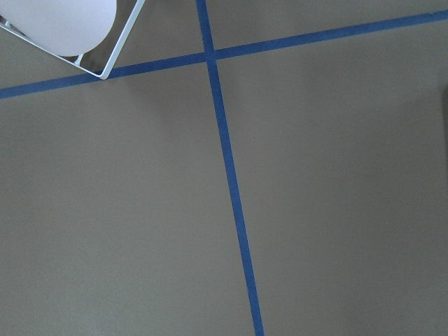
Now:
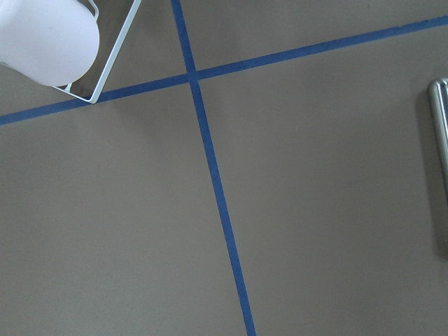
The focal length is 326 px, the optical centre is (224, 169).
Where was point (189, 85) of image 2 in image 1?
[206, 64]
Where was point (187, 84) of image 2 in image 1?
[204, 63]
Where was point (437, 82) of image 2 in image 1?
out of view
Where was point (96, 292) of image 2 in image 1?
[99, 277]
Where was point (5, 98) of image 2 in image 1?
[11, 69]
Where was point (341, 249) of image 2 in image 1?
[356, 244]
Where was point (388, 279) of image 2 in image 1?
[401, 277]
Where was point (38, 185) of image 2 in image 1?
[43, 162]
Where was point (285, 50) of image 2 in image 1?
[310, 32]
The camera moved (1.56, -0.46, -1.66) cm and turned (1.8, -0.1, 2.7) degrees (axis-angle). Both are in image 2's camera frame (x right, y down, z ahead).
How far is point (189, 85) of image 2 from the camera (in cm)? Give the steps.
Same point in image 1: (206, 64)
Lens distortion: small
Without the rotation = (206, 64) rotated by (-1.8, 0.1, -2.7) degrees = (202, 76)
Parallax in x = 202 − 189 = 13 px
Pixels from centre = 202 − 224 = -22 px
Depth = (focal length × move right − pixels from centre × move ahead) ÷ parallax = (326 × 1.56 − (-22) × (-1.66)) ÷ 13 = (508.56 − 36.52) ÷ 13 = 472.04 ÷ 13 = 36.3 cm
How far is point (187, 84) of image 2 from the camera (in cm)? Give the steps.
Same point in image 1: (204, 63)
Lens distortion: small
Without the rotation = (204, 63) rotated by (-1.8, 0.1, -2.7) degrees = (200, 75)
Parallax in x = 200 − 187 = 13 px
Pixels from centre = 200 − 224 = -24 px
Depth = (focal length × move right − pixels from centre × move ahead) ÷ parallax = (326 × 1.56 − (-24) × (-1.66)) ÷ 13 = (508.56 − 39.84) ÷ 13 = 468.72 ÷ 13 = 36.1 cm
